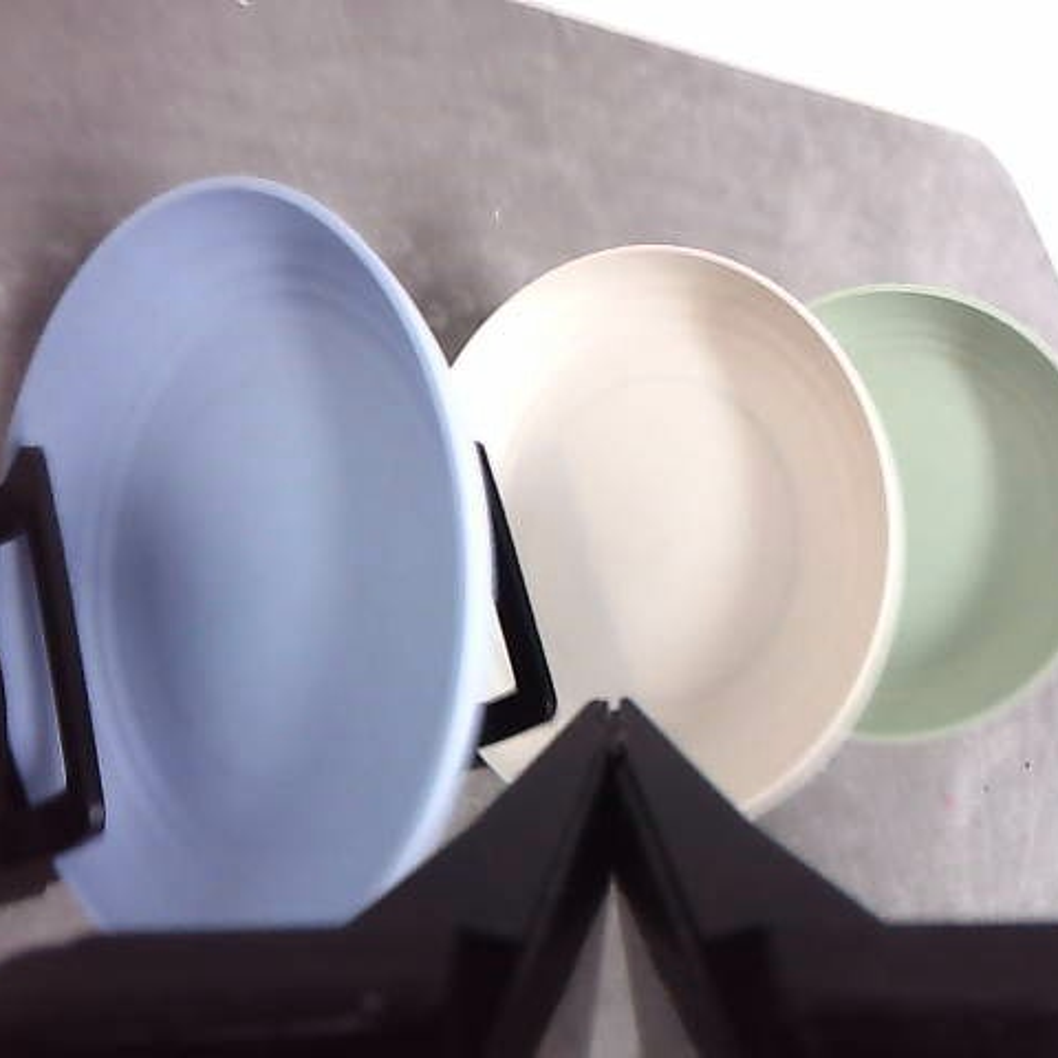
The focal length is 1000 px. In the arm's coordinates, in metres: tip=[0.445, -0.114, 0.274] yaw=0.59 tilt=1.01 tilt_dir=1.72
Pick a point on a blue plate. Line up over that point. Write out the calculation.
Blue plate: at (243, 554)
Spot straight below the gripper: (137, 968)
Offset right in the picture ≈ -0.015 m, ignoring height (the point only appears right of the landing spot because of the viewpoint)
Offset up in the picture ≈ 0.095 m
Picture right, in the arm's axes = (cos(yaw), sin(yaw)) = (cos(0.59), sin(0.59)) = (0.831, 0.556)
Picture up, in the arm's axes = (-sin(yaw), cos(yaw)) = (-0.556, 0.831)
Move = offset right × picture right + offset up × picture up = -0.015 × (0.831, 0.556) + 0.095 × (-0.556, 0.831) = (-0.065, 0.071) m
New position = tip + move = (0.445, -0.114) + (-0.065, 0.071) = (0.380, -0.043) m
Length of the move = √((-0.065)² + 0.071²) = 0.096 m
Lined up before the move (within 0.02 m)? 0.096 ≥ 0.02, so no
